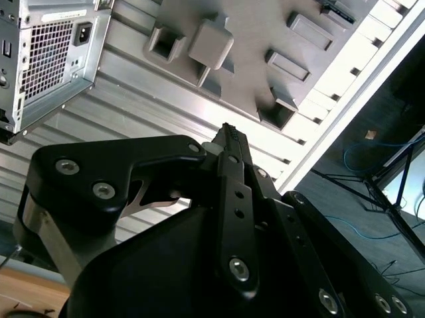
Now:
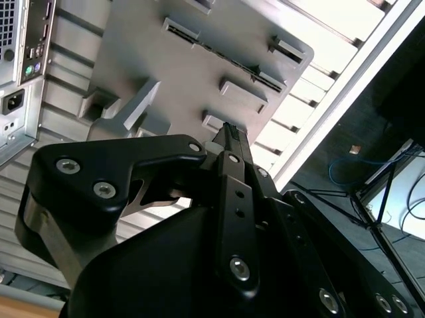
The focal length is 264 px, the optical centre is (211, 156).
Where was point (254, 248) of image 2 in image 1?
on the gripper
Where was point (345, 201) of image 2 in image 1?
[361, 185]
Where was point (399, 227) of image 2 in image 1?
[414, 213]
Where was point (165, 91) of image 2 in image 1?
[232, 29]
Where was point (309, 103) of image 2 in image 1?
[373, 43]
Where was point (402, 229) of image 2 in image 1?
[416, 215]
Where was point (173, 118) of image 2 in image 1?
[237, 58]
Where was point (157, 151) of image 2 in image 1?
on the gripper
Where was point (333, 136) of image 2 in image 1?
hidden
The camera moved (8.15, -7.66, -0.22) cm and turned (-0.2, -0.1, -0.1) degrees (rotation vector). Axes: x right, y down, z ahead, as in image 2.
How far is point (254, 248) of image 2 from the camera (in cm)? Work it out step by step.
In image 1: it moves with the camera, so can't triangulate
Depth by eye ≈ 7.3 cm
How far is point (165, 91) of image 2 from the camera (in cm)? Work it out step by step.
In image 1: (232, 29)
Lens distortion: small
Without the rotation = (232, 29) rotated by (0.2, 0.1, 0.1) degrees = (233, 28)
Shift in x = 233 - 165 = 68 px
Pixels from centre = 233 - 211 = 22 px
Depth = (focal length · move right - pixels from centre · move ahead) / shift = (264 · 8.15 - 22 · (-0.22)) / 68 = (2151.6 - (-4.84)) / 68 = 2156.44 / 68 = 31.7 cm
